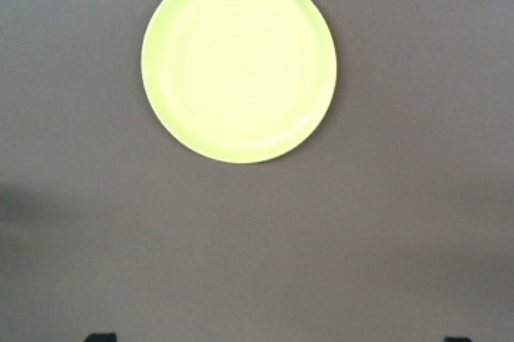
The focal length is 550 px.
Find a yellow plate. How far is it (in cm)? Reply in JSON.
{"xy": [239, 50], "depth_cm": 53.2}
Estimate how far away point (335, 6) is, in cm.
52.6
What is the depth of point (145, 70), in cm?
52.5
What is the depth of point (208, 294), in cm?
58.4
